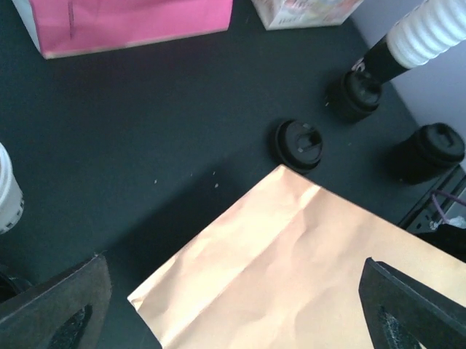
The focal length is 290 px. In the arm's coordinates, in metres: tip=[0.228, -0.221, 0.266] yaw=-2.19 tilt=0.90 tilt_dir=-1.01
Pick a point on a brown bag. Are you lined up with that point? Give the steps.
Brown bag: at (267, 279)
Spot straight below the gripper: (146, 279)
Error right in the image ≈ 0.099 m
Error up in the image ≈ 0.001 m
Image right, in the arm's axes = (cos(yaw), sin(yaw)) = (cos(-2.19), sin(-2.19)) = (-0.580, -0.814)
Image up, in the arm's axes = (-sin(yaw), cos(yaw)) = (0.814, -0.580)
Move = error right · image right + error up · image up = 0.099 · (-0.580, -0.814) + 0.001 · (0.814, -0.580) = (-0.057, -0.081) m
New position = tip + move = (0.228, -0.221) + (-0.057, -0.081) = (0.171, -0.302) m
Length of the move = √((-0.057)² + (-0.081)²) = 0.099 m
Lined up (within 0.02 m)? 0.099 ≥ 0.02, so no
